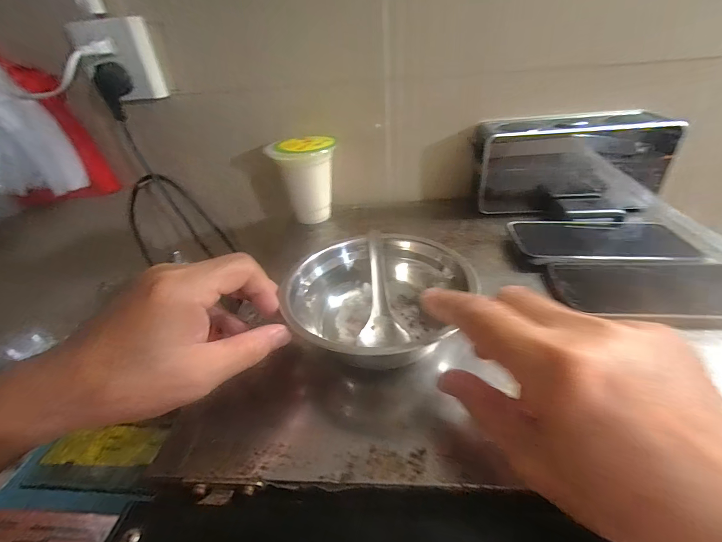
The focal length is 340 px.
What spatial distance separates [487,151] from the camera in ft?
1.30

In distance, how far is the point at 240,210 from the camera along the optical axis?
22.23 inches

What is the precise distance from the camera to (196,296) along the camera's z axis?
18.8cm

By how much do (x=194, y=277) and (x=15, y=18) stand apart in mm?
630

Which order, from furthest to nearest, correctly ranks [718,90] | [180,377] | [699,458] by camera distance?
[718,90] > [180,377] > [699,458]

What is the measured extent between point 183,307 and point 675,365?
229 mm

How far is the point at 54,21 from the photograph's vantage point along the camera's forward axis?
547 millimetres

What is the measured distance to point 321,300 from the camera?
0.941ft

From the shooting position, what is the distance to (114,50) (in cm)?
40.5

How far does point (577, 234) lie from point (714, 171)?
8.19 inches

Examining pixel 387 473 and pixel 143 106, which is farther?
pixel 143 106

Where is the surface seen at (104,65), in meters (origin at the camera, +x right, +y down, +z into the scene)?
(-0.315, -0.252, 0.413)

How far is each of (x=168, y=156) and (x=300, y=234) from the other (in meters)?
0.23

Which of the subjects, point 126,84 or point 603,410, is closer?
point 603,410

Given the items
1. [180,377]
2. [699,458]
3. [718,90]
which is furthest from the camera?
[718,90]

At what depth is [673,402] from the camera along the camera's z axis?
12.5 centimetres

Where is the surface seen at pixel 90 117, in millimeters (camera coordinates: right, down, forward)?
(-384, -217, 479)

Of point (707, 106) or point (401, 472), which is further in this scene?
point (707, 106)

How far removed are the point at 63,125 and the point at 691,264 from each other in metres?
0.76

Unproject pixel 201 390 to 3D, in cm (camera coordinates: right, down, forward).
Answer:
(-9.2, 6.9, 19.5)

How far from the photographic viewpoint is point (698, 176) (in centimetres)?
46.2

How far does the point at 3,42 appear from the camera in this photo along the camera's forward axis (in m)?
0.46

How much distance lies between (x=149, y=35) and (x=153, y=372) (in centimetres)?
44.8
